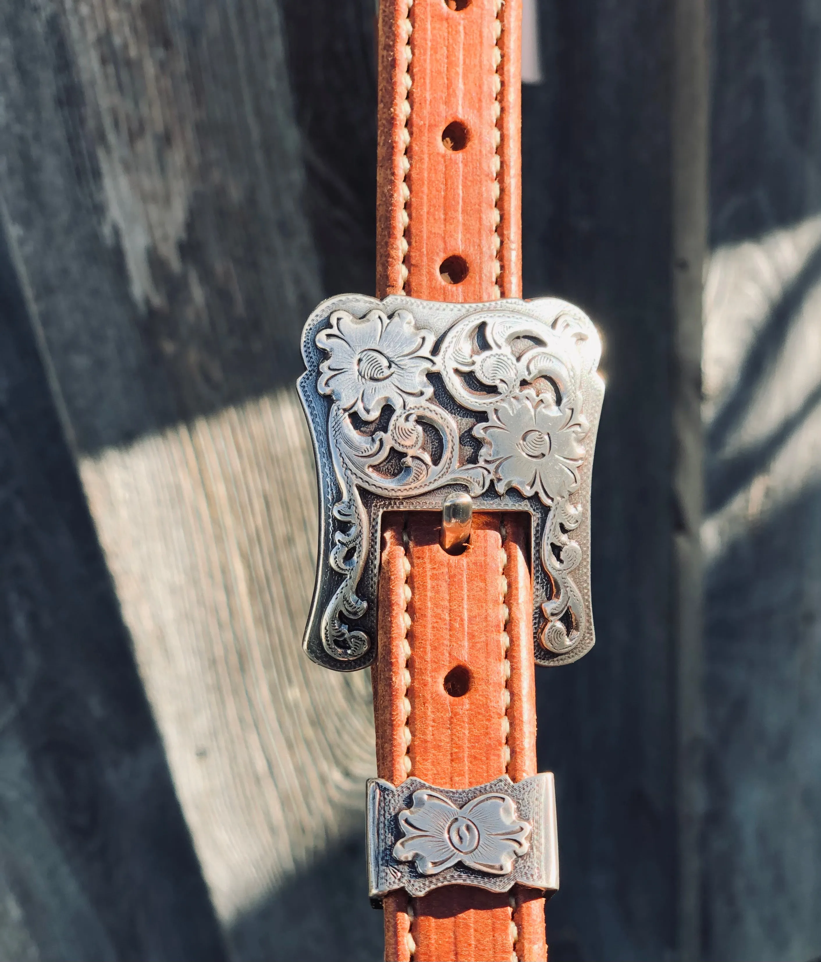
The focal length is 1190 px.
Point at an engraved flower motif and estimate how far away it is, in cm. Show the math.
Position in the image: (461, 833)
Opposite edges: (404, 833), (529, 834)
Size in pixels = √((529 − 404)² + (834 − 833)²) = 125 px
Actual size ≈ 1.7 cm
Depth = focal length × actual size ÷ size in pixels = 1190 × 1.7 ÷ 125 = 16.2 cm
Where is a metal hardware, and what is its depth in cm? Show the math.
Position in the image: (451, 441)
Opposite edges: (367, 664), (465, 306)
Size in pixels = √((465 − 367)² + (664 − 306)²) = 371 px
Actual size ≈ 5.2 cm
Depth = focal length × actual size ÷ size in pixels = 1190 × 5.2 ÷ 371 = 16.7 cm
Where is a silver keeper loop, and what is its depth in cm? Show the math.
Position in the image: (461, 835)
Opposite edges: (367, 837), (556, 833)
Size in pixels = √((556 − 367)² + (837 − 833)²) = 189 px
Actual size ≈ 2.5 cm
Depth = focal length × actual size ÷ size in pixels = 1190 × 2.5 ÷ 189 = 15.7 cm
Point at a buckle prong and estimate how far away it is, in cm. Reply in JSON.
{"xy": [456, 520], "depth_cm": 16.4}
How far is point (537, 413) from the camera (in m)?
0.166
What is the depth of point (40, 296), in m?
0.219
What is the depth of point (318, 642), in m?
0.168
